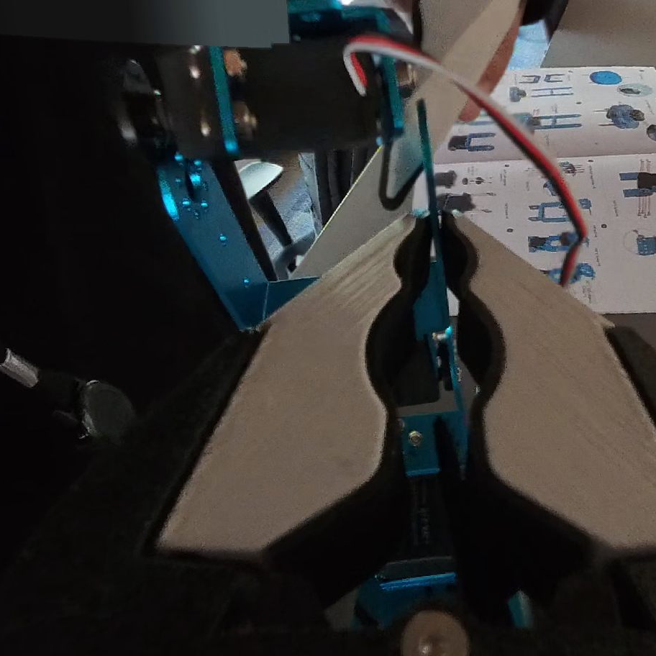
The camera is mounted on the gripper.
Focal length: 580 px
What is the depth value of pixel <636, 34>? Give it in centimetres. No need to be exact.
130 centimeters
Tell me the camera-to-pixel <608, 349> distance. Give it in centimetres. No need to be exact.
8 centimeters
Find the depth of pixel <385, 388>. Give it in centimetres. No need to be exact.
10 centimeters
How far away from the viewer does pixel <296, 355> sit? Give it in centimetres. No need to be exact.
9 centimeters
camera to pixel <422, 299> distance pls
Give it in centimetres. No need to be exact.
16 centimeters
